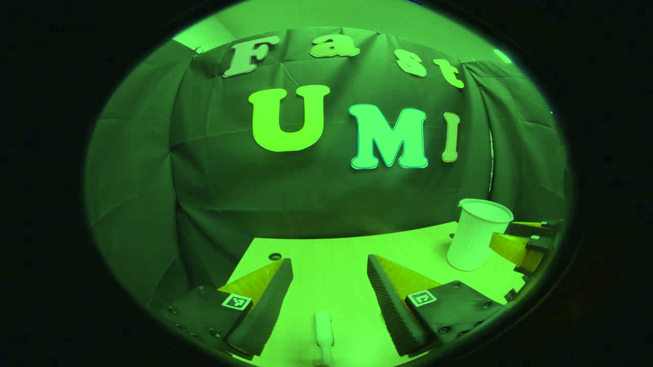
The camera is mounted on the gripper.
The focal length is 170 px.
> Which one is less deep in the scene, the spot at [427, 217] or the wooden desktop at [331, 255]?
wooden desktop at [331, 255]
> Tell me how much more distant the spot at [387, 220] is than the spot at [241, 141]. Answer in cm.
10.1
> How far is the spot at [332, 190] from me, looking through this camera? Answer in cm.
70.3
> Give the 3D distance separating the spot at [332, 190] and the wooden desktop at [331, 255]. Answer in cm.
31.3
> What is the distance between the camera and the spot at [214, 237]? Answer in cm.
67.6
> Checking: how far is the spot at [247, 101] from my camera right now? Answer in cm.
61.2
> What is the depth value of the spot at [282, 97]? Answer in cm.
62.2
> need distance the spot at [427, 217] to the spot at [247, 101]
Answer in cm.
115.0
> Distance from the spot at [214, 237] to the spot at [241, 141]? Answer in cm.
57.7
